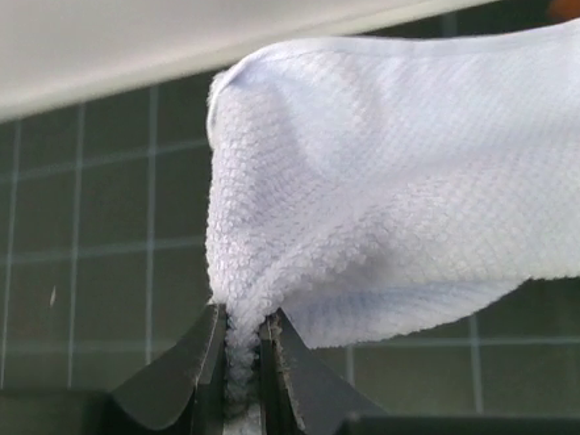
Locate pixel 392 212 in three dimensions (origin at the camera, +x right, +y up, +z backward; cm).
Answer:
(3.0, 0.1, -15.7)

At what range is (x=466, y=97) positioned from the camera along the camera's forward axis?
0.643ft

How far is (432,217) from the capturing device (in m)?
0.161

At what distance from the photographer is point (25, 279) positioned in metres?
0.598

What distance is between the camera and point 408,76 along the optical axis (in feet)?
0.633

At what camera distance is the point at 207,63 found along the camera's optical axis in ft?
1.877

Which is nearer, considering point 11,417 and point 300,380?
point 11,417

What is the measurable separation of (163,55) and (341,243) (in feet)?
1.629

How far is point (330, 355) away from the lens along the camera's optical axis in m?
0.465

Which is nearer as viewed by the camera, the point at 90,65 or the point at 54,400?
the point at 54,400

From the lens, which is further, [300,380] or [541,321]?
[541,321]

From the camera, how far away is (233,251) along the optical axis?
0.136 meters

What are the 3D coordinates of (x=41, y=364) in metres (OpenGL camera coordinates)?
(-0.288, -0.170, -0.565)

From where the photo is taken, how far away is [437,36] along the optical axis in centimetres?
49.4

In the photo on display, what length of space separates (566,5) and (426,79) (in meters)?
0.238

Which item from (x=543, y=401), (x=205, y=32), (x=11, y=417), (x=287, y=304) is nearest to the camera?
(x=11, y=417)

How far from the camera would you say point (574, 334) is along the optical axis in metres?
0.410

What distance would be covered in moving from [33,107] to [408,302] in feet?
2.078

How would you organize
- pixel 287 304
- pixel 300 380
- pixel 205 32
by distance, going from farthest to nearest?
1. pixel 205 32
2. pixel 287 304
3. pixel 300 380

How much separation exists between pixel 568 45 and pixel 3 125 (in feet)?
2.189

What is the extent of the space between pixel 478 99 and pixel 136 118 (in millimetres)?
470

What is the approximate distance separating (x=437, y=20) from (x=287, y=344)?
46.6 cm

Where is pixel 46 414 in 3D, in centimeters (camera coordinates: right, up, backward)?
(-1.6, -1.3, -3.1)
